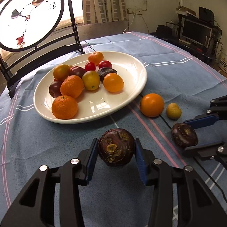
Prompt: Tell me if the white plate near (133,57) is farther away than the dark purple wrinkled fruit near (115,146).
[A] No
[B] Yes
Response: B

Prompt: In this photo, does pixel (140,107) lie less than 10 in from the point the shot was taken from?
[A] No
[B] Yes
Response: B

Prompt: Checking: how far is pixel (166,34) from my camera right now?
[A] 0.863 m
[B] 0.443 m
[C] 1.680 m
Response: A

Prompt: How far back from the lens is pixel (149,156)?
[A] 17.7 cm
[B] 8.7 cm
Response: B

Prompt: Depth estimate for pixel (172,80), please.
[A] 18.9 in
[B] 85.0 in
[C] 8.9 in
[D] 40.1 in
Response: C

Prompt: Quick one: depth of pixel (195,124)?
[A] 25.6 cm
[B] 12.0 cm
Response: B

